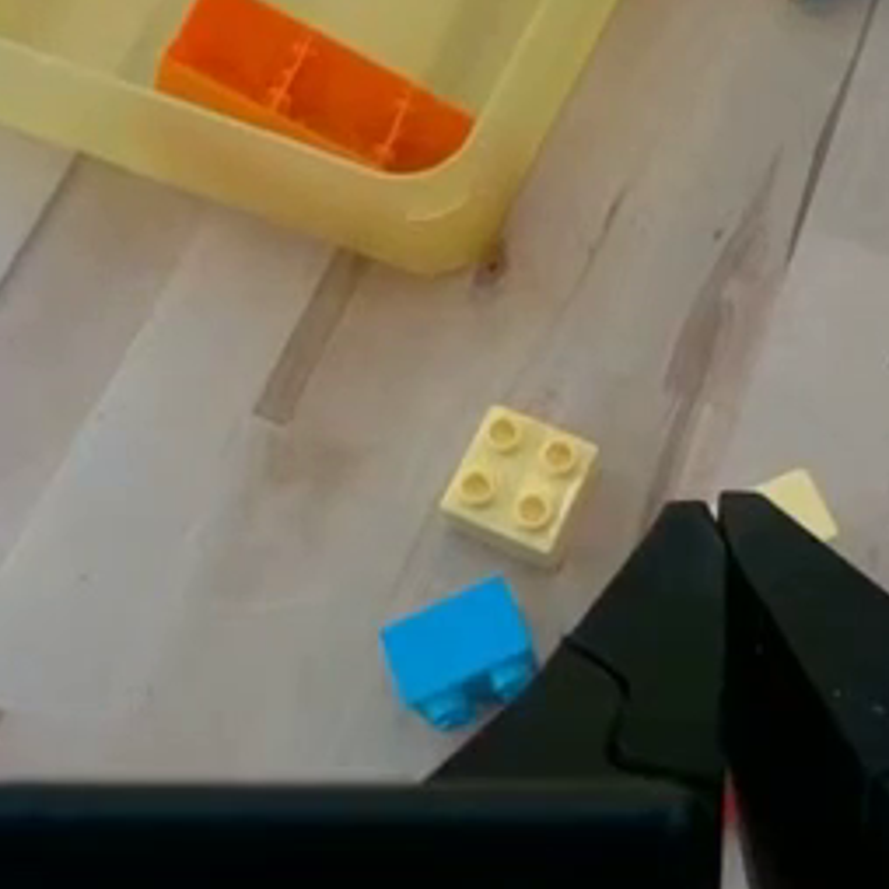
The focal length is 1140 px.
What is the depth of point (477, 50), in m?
0.378
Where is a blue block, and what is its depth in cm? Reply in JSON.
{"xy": [456, 649], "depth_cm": 26.4}
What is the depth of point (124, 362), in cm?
33.3
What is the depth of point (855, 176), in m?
0.355
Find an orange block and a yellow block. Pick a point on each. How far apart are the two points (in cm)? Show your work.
Orange block: at (306, 71), depth ≈ 31.6 cm
Yellow block: at (526, 474), depth ≈ 29.5 cm
Difference across the image ≈ 12.6 cm
Depth difference = 31.6 − 29.5 = 2.1 cm
Total distance = √(difference across the image² + depth difference²) = √(12.6² + 2.1²) = 12.8 cm
